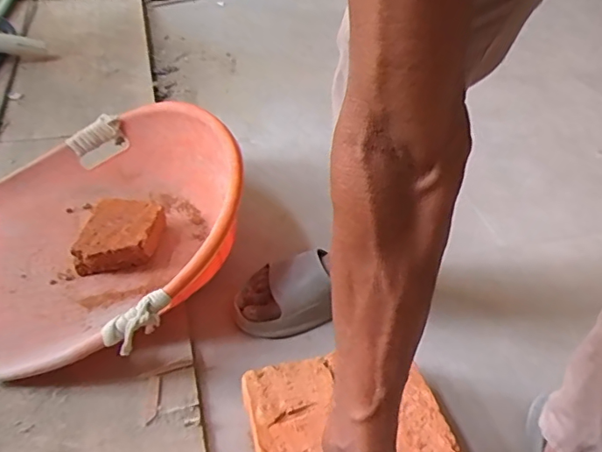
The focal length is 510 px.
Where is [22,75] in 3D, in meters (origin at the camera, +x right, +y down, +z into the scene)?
(-0.606, -0.327, 1.115)

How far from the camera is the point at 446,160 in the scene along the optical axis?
286 mm

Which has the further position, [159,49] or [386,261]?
[159,49]

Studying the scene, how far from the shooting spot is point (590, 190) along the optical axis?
1.024m

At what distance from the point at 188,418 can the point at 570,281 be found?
25.85 inches

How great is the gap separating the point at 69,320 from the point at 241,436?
0.914ft

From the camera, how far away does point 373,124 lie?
0.274m

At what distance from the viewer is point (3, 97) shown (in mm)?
1044

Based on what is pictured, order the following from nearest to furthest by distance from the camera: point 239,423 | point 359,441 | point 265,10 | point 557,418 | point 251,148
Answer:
point 359,441, point 557,418, point 239,423, point 251,148, point 265,10

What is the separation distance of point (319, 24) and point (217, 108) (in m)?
0.618

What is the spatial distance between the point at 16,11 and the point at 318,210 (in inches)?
38.93

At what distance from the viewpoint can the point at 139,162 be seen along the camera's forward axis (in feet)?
2.838

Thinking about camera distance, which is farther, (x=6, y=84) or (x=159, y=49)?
(x=159, y=49)

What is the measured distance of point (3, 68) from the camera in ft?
3.611

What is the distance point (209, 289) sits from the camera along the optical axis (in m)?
0.746

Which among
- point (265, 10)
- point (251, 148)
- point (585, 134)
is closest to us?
point (251, 148)

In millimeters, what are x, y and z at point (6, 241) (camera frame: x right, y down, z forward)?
(-443, 23, 772)

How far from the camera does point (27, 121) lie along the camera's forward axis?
0.986 metres

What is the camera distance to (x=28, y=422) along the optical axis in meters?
0.585

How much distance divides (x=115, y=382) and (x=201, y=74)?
33.00 inches

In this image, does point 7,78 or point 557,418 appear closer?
point 557,418

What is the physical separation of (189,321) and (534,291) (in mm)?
555

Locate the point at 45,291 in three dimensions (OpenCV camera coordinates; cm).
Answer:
(-35.5, 9.1, 71.3)
